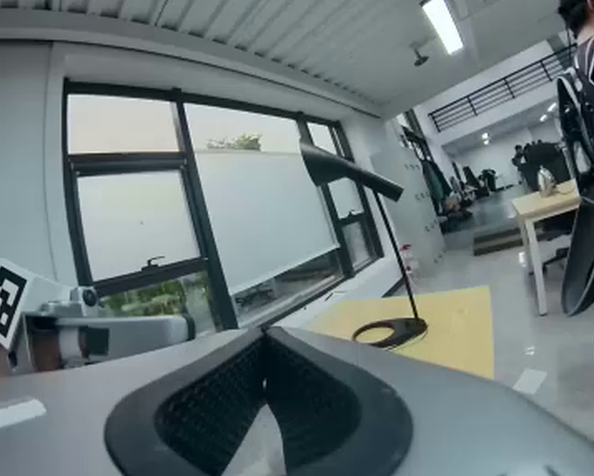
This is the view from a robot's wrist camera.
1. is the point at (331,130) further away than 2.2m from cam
Yes.
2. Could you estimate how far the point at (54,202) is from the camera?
~0.92m.
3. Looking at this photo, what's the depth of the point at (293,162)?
~2.78m.
